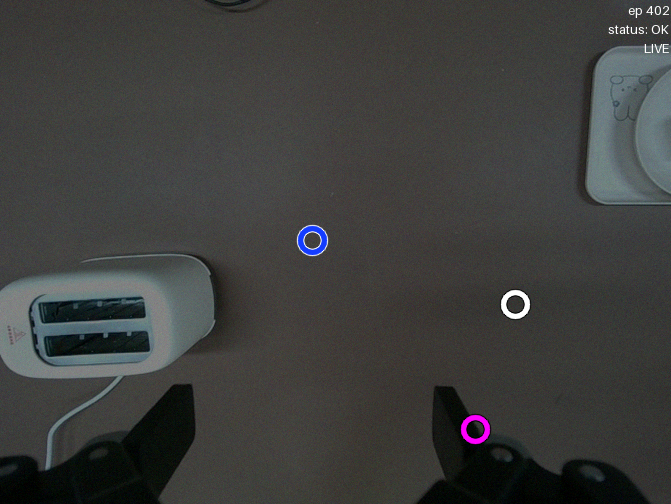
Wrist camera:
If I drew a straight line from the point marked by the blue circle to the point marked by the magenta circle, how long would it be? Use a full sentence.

The distance of the point marked by the blue circle from the point marked by the magenta circle is about 514 mm.

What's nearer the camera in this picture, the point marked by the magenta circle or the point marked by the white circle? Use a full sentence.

Comparing how far the point marked by the magenta circle and the point marked by the white circle are from the camera, the nearer is the point marked by the magenta circle.

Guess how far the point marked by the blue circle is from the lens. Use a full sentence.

Along the camera's viewing axis, the point marked by the blue circle is 621 mm out.

